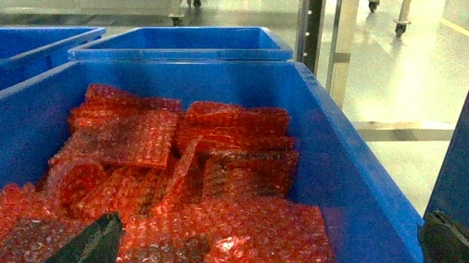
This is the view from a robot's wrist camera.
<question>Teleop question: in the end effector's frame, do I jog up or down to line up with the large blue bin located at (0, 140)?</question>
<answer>down</answer>
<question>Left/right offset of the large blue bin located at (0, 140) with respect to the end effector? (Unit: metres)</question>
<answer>left: 0.246</answer>
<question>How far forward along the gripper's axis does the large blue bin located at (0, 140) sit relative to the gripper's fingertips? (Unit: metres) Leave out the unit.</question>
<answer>0.237</answer>
